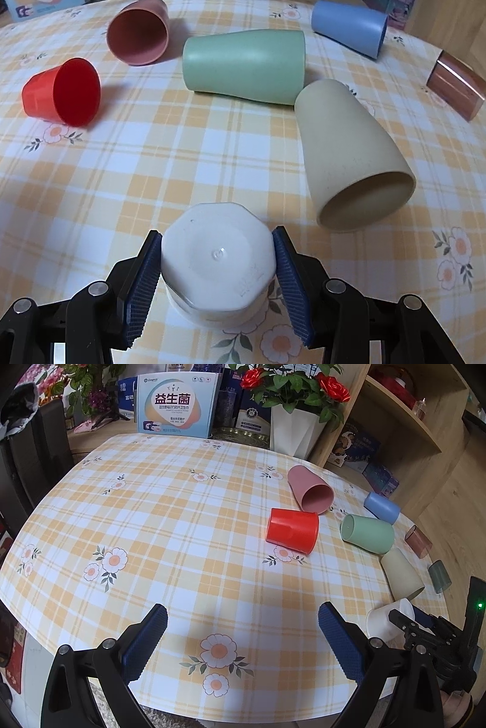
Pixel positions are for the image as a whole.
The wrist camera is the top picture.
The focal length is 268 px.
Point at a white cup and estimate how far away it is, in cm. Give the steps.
Pixel: (217, 266)
Edges: (160, 266), (276, 263)
Apparent span = sqrt((276 - 160)^2 + (266 - 263)^2) = 116 px
Actual span ≈ 4.7 cm
Distance = focal length * actual span / apparent span = 268 * 4.7 / 116 = 10.9 cm
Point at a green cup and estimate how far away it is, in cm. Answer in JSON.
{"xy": [245, 72], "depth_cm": 21.1}
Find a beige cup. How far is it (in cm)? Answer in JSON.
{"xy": [349, 154], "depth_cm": 14.1}
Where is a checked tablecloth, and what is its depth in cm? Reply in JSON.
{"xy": [133, 154], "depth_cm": 21.8}
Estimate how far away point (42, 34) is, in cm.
38.2
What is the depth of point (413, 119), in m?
0.249
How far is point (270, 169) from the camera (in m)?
0.209
